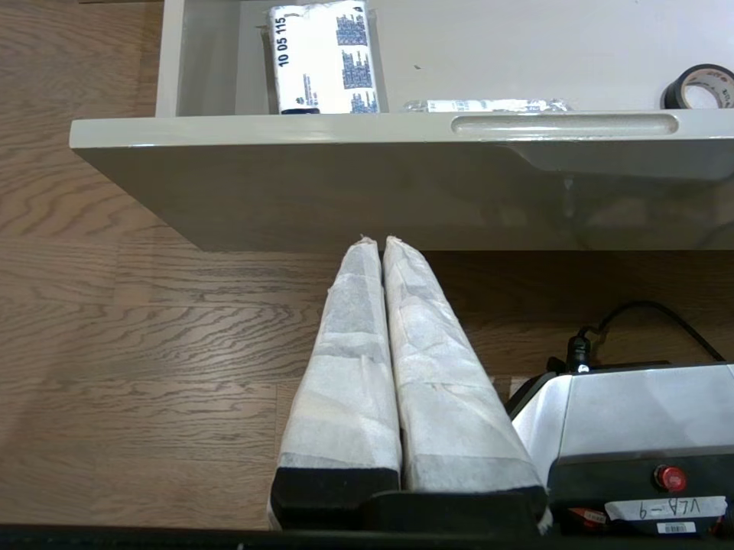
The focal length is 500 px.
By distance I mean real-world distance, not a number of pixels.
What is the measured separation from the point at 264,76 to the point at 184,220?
0.708 feet

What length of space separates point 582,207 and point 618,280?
22.65 inches

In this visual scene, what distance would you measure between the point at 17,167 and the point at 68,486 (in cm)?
59.8

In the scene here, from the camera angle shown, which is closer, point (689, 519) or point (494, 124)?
point (494, 124)

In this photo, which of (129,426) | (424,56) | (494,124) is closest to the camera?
(494,124)

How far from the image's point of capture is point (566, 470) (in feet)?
1.868

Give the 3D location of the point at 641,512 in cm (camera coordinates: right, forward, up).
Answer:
(30.3, 56.3, -26.4)

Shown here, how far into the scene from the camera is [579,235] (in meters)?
0.422

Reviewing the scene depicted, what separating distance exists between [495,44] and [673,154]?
0.960 ft

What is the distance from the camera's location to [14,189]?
2.967ft

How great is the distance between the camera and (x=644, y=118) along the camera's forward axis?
0.279 metres

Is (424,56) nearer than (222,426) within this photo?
Yes

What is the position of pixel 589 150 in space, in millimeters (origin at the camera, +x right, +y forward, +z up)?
(125, 288, 70)

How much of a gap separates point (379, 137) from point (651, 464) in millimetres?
517

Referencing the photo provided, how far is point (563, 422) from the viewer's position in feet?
1.900

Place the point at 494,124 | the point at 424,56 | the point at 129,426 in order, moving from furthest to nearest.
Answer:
the point at 129,426 > the point at 424,56 > the point at 494,124

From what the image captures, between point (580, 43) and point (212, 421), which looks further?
point (212, 421)

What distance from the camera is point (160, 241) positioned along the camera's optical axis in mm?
884

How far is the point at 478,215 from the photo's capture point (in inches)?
14.79

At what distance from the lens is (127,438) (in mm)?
803

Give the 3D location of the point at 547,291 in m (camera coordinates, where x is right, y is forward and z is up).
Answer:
(0.306, 0.866, -0.028)

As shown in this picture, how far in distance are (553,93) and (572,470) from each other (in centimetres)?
40.9

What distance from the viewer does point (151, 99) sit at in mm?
947
